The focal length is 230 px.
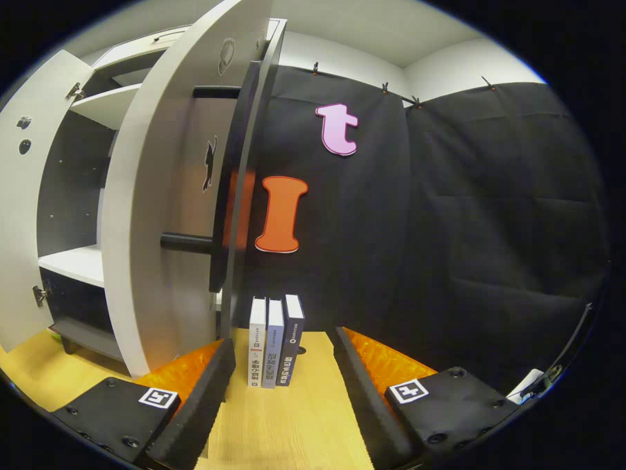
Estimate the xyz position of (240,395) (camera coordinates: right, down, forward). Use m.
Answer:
(-0.156, 0.442, 0.378)

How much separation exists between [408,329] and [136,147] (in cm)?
98.5

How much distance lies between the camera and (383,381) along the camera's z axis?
76 millimetres

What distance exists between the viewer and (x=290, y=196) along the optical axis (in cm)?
75.2

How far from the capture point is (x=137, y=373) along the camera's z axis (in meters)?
0.062

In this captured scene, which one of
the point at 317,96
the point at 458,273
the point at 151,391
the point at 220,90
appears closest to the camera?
the point at 151,391

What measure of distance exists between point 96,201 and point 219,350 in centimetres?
67.6

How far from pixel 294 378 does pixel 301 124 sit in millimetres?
974

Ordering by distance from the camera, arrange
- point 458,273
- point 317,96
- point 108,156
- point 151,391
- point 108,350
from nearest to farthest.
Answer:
1. point 151,391
2. point 108,350
3. point 108,156
4. point 458,273
5. point 317,96

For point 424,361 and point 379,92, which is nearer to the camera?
point 424,361

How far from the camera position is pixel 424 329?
2.377 feet

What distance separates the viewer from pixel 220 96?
0.095 m

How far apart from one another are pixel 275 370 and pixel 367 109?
112.6 cm

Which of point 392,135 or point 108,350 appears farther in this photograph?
point 392,135

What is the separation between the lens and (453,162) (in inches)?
28.27

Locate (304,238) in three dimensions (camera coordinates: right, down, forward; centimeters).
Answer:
(-2.9, 1.3, 78.1)

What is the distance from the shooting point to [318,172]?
78.3cm

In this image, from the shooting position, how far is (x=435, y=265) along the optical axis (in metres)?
0.756

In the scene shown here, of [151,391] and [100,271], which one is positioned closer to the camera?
[151,391]

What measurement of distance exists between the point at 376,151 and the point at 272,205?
1.650 ft

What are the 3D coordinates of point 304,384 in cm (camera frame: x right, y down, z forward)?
(-0.3, 45.5, 47.3)

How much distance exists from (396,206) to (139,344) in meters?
0.917

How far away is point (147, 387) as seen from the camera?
5.1 cm
